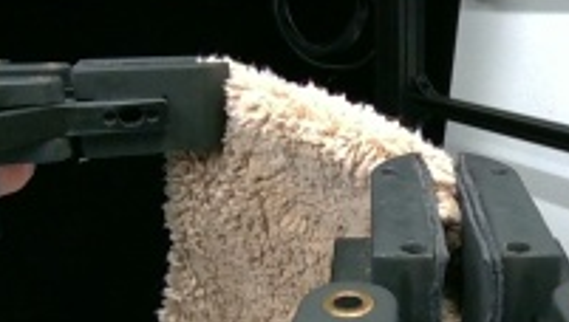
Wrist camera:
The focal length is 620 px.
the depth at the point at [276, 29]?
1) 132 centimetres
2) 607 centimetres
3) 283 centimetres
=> 1
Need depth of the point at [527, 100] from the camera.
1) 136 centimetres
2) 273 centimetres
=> 1
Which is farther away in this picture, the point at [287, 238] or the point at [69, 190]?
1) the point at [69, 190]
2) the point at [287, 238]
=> 1
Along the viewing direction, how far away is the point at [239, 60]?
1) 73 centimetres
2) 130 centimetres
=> 2
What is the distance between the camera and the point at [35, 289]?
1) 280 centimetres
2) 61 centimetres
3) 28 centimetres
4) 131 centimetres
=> 4
